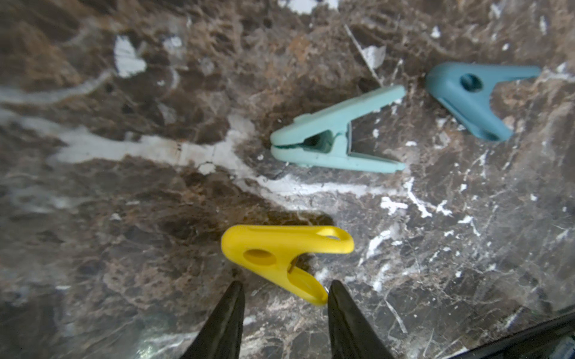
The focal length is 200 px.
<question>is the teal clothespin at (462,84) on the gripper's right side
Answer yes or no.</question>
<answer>yes</answer>
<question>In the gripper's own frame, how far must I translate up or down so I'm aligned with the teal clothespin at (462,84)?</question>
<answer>Shift 83 millimeters up.</answer>
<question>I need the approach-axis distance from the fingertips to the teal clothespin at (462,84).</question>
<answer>The teal clothespin at (462,84): 41 millimeters.</answer>
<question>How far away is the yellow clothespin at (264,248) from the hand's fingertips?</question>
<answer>About 31 millimeters.</answer>
